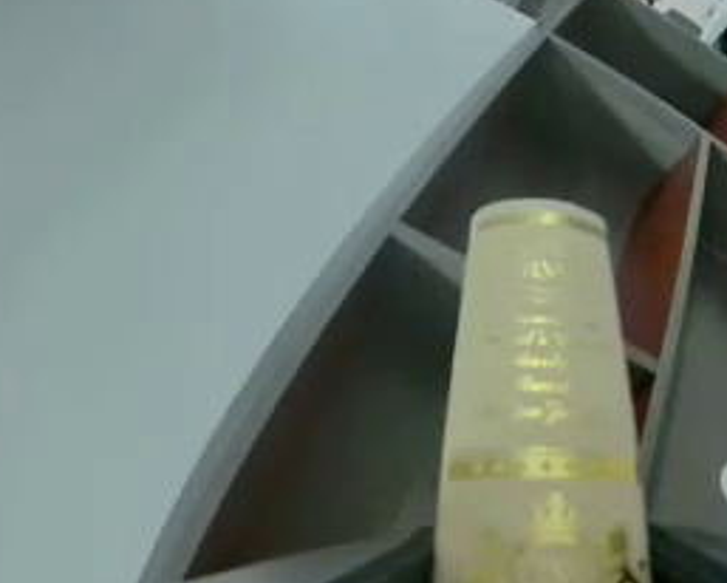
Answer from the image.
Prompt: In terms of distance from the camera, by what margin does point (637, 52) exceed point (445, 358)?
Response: 14.5 cm

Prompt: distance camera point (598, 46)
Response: 55.4 cm

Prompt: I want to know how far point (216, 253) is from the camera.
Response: 42.4 cm

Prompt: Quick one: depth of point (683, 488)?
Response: 31.7 cm

